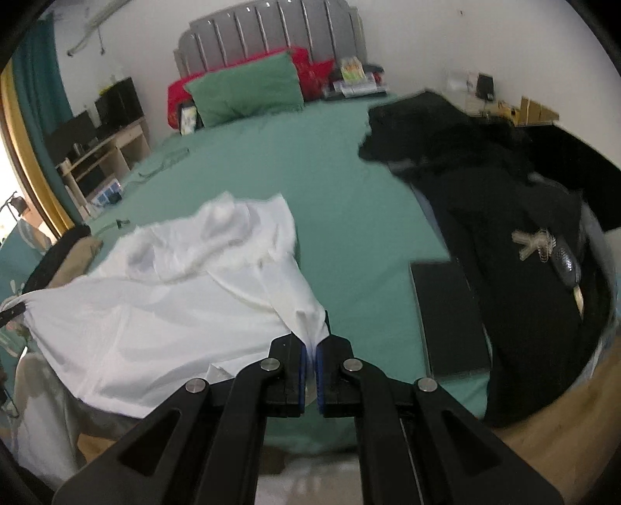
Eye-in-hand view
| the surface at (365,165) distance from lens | 0.506 m |
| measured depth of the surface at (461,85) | 1.330 m |
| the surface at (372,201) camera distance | 0.407 m |
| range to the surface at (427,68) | 1.352 m |
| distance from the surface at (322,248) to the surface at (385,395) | 0.291 m |
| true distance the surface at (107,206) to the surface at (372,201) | 1.011 m |
